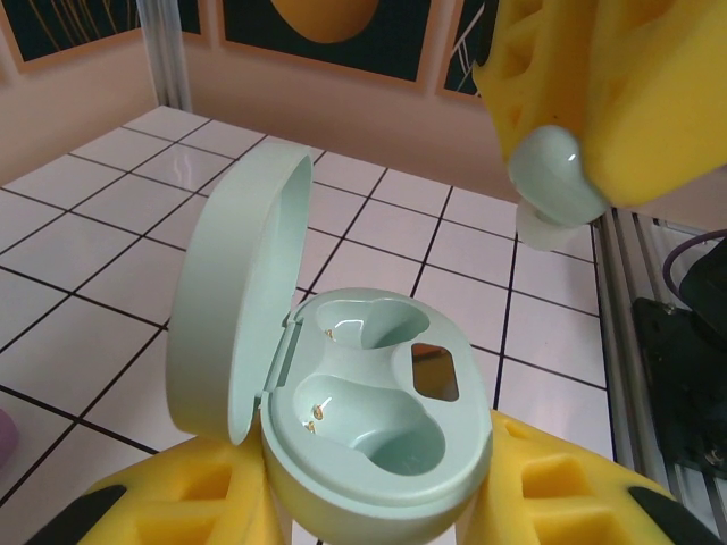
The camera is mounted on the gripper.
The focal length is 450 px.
please estimate depth for the mint green charging case at 375,426
1. 16.8 cm 2. 7.7 cm
2.

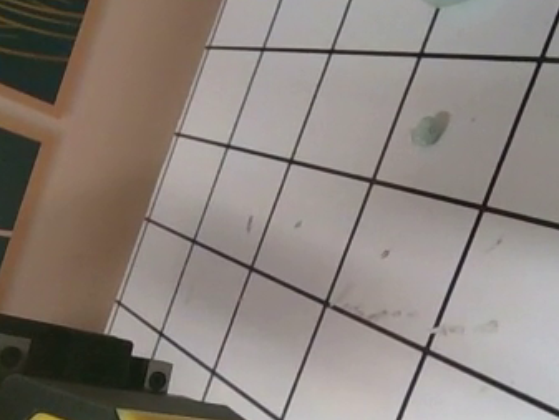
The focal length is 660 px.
please estimate depth for pixel 400,181
1. 48.8 cm 2. 23.8 cm 3. 100.0 cm
1.

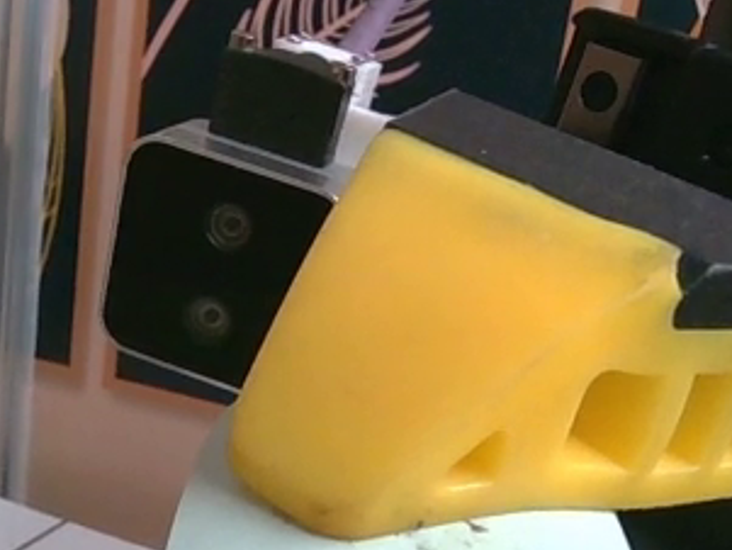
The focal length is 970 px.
please estimate depth for pixel 718,526
1. 9.3 cm 2. 13.3 cm
2.

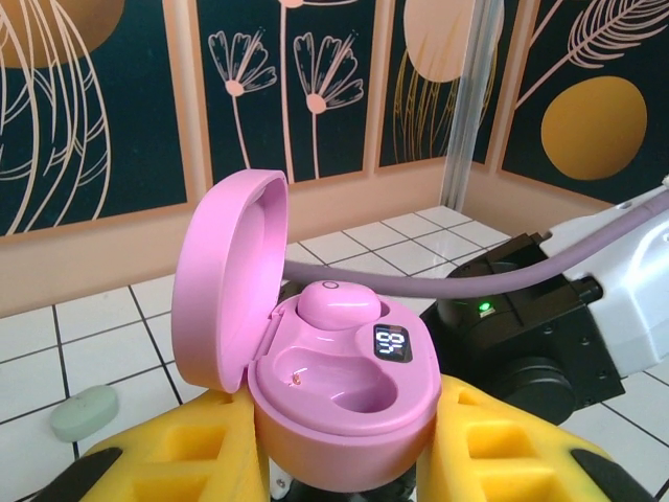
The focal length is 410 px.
please estimate depth for the pink charging case at 345,392
1. 12.7 cm 2. 19.1 cm 3. 8.4 cm
3.

